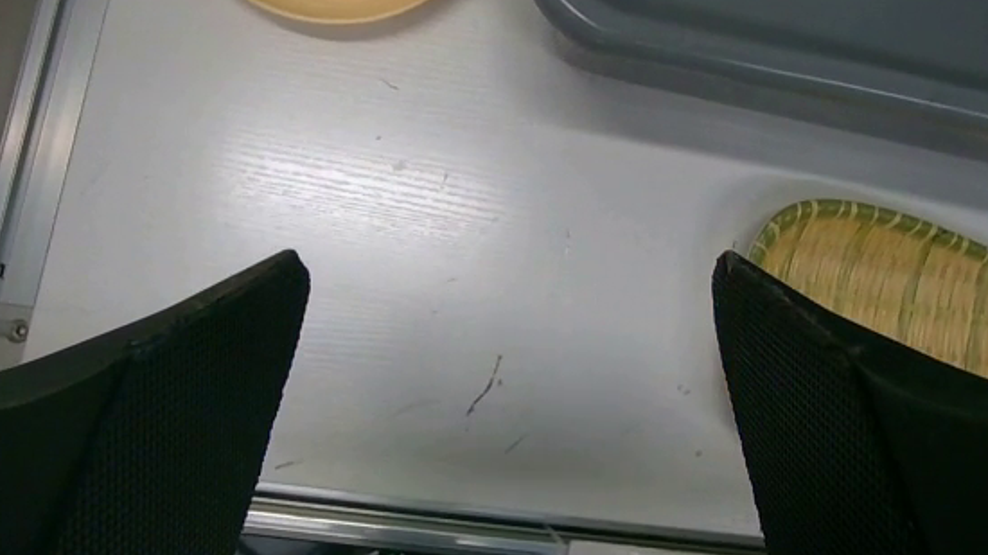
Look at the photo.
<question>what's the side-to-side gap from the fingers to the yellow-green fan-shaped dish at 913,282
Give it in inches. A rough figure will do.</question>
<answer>10 in right.</answer>
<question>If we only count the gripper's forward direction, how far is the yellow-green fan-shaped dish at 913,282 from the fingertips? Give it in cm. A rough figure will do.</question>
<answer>16 cm from the fingertips.</answer>
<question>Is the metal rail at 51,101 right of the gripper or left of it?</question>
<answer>Left, that's it.</answer>
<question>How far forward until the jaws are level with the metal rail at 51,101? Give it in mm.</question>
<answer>Estimated 218 mm.</answer>
